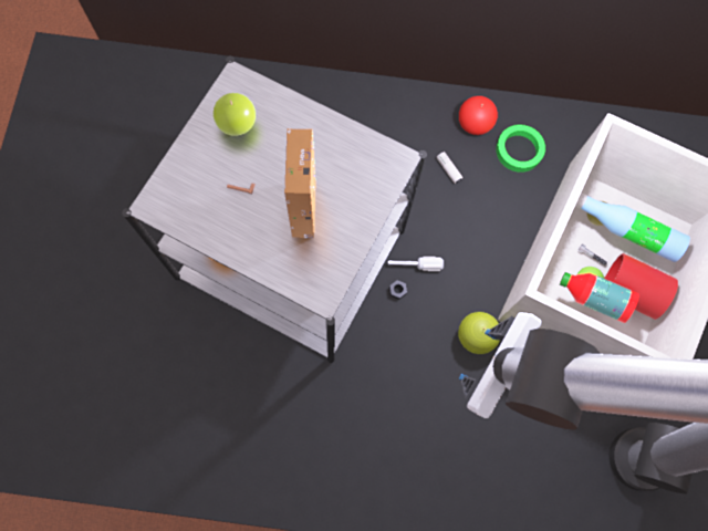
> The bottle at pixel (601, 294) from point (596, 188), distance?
Estimated: 0.30 m.
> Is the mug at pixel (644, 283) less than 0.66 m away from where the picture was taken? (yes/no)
no
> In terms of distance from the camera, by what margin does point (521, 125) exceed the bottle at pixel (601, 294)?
It's 0.21 m deeper.
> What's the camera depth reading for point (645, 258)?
Around 1.48 m.
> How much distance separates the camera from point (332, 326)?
The camera is 1.06 m from point (332, 326).
